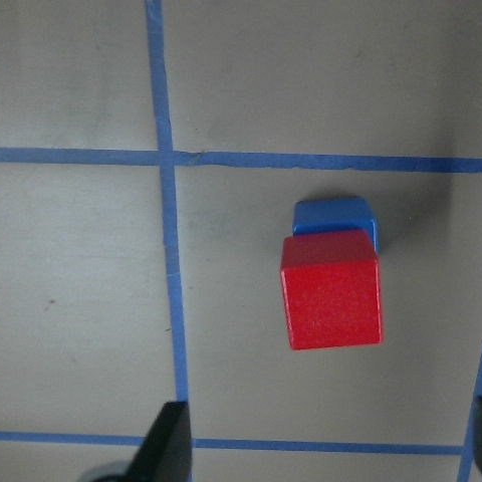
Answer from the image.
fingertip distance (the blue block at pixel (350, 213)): 14.6 centimeters
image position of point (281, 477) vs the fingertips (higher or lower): lower
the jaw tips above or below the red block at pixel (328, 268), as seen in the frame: below
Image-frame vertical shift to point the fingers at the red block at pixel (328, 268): up
